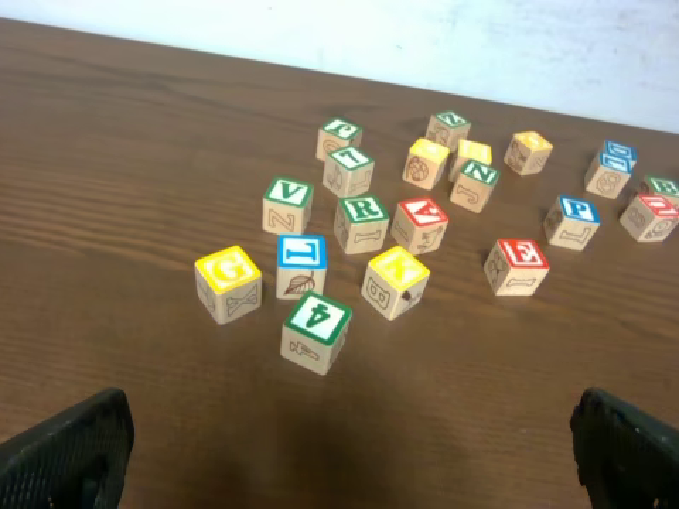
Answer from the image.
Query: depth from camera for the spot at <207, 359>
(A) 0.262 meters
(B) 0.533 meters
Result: A
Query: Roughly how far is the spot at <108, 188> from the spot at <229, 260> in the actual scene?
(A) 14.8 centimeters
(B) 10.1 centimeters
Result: A
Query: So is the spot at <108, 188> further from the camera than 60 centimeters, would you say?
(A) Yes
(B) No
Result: B
